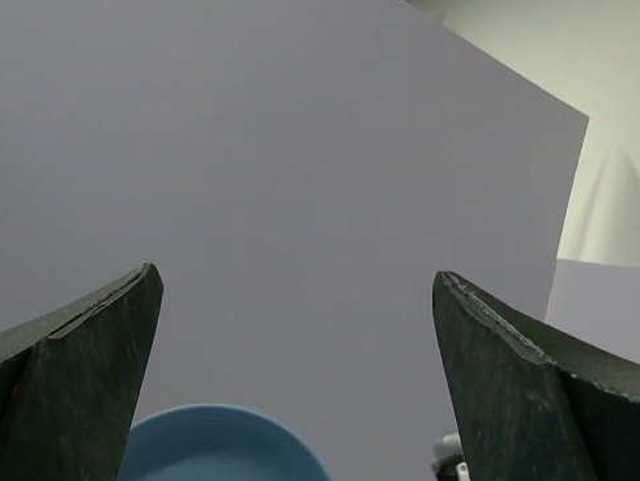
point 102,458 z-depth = 112mm
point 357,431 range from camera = 897mm
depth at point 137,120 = 711mm
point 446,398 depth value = 985mm
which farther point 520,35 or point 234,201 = point 520,35
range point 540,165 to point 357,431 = 677mm
